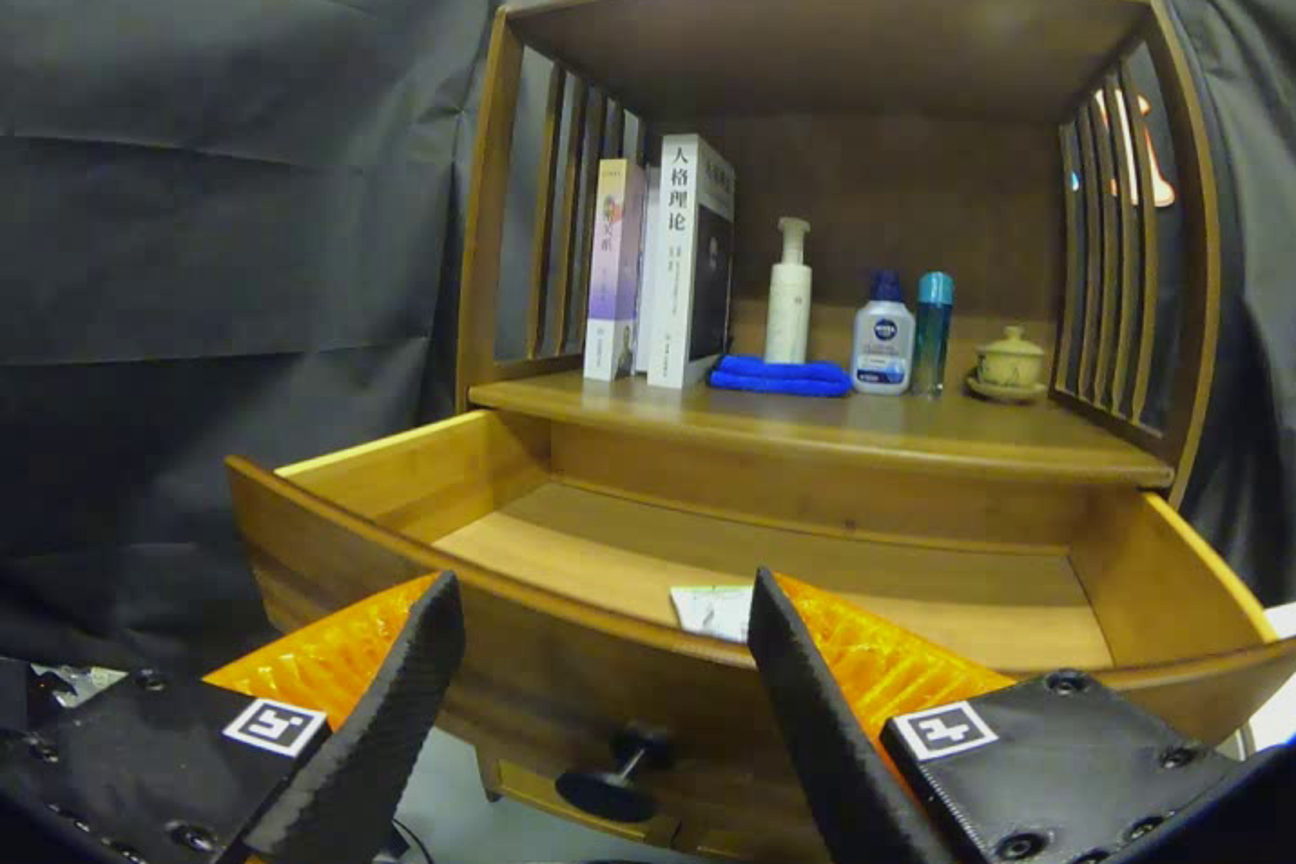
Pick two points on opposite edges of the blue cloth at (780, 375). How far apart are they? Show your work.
Actual span ≈ 12.9 cm
Edge pixels: (715, 370), (849, 382)
Span in the image = √((849 − 715)² + (382 − 370)²) = 135 px
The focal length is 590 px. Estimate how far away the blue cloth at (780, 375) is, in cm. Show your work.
Distance from the camera = focal length × actual span ÷ span in the image = 590 × 12.9 ÷ 135 = 56.4 cm
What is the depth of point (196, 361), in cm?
73.2
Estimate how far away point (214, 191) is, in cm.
73.0
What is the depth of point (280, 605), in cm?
29.0
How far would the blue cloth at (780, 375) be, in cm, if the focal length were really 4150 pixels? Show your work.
Distance from the camera = focal length × actual span ÷ span in the image = 4150 × 12.9 ÷ 135 = 396.6 cm
